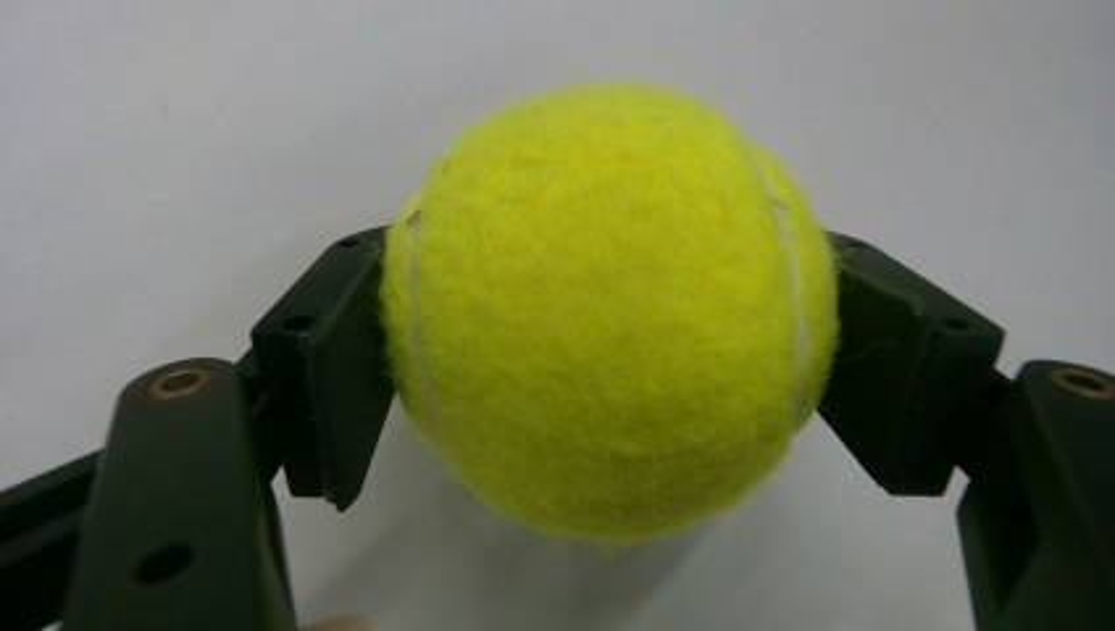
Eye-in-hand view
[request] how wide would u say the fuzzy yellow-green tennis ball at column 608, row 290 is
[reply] Approx. 6.5 centimetres.
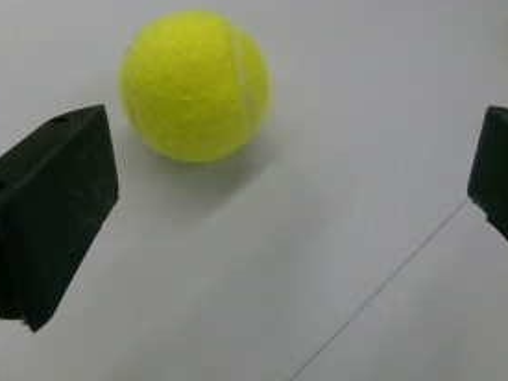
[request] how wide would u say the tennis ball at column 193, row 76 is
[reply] Approx. 6.0 centimetres.
